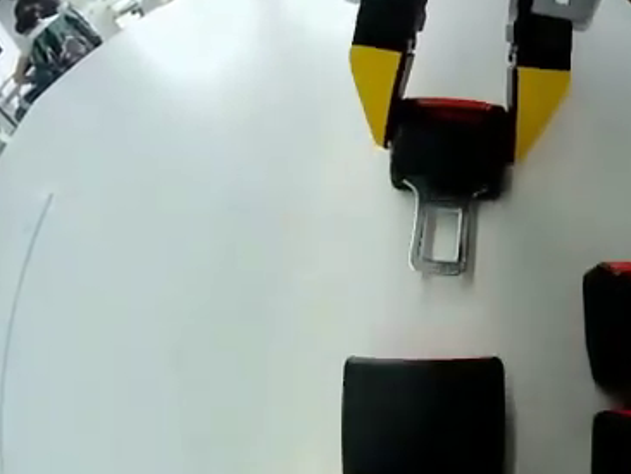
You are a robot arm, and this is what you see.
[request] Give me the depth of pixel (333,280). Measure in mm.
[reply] It's 157 mm away.
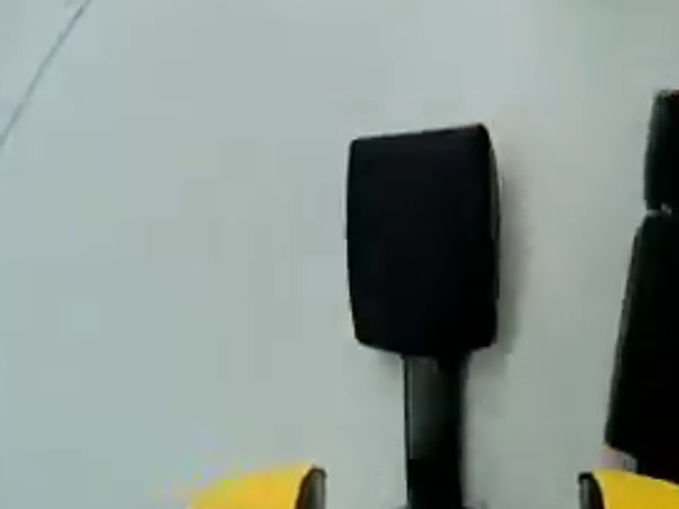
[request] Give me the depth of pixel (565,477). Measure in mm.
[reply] It's 151 mm away.
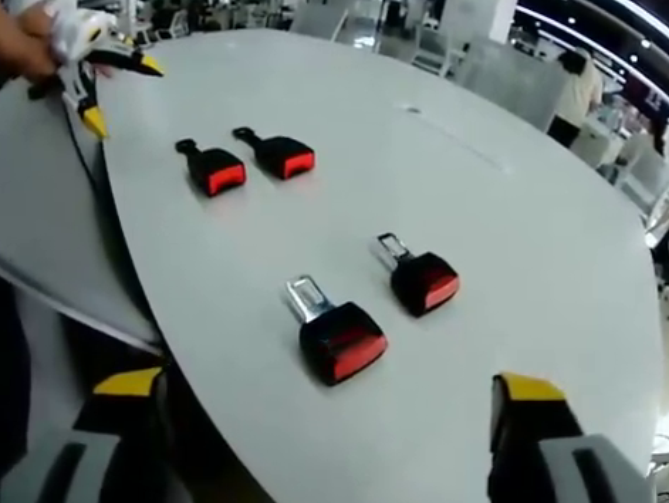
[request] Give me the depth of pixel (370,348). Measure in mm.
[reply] It's 195 mm away.
